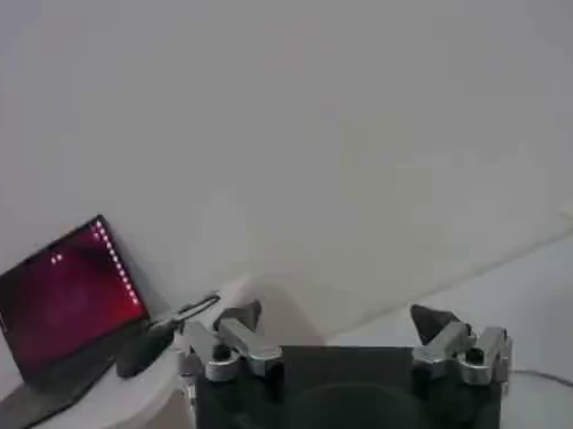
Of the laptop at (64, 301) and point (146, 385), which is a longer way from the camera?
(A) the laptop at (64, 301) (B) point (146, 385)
(A)
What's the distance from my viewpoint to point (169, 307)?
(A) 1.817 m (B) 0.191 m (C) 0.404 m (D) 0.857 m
(D)
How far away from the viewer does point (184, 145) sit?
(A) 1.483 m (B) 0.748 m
(B)
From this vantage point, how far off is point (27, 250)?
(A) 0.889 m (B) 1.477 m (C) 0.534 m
(A)
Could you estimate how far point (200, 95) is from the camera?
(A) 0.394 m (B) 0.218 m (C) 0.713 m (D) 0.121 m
(C)
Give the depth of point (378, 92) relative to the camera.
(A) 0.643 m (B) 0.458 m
(A)
